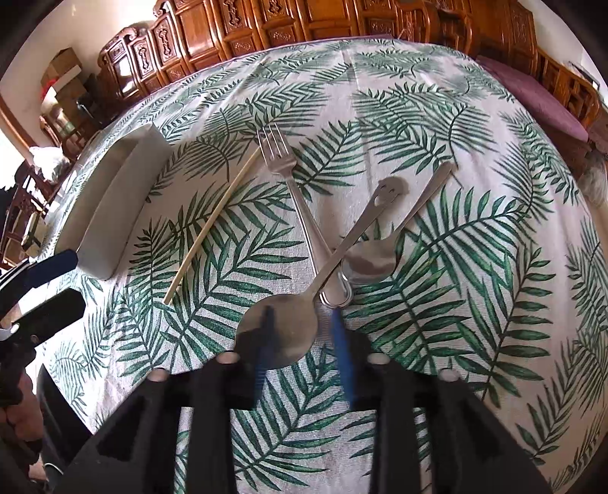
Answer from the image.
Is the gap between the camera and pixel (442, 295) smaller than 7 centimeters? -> no
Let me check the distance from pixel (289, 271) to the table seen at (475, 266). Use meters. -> about 0.125 meters
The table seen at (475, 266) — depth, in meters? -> about 0.123 meters
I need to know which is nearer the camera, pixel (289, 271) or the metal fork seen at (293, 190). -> pixel (289, 271)
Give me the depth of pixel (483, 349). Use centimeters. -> about 10.1 centimeters
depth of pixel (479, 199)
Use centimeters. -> about 14.2 centimeters
